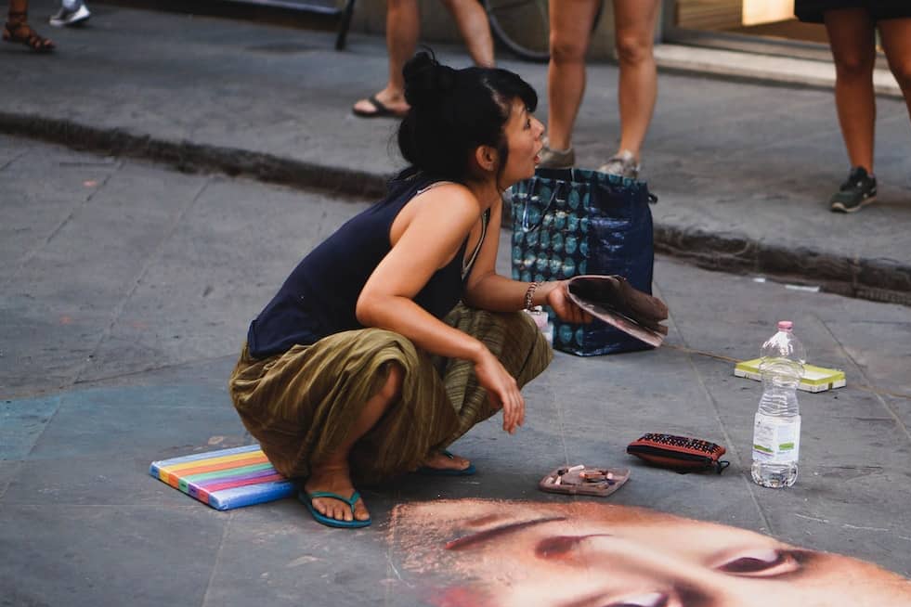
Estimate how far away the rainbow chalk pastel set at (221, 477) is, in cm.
371.7
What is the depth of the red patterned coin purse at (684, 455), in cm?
393.8
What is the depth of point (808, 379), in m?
4.613
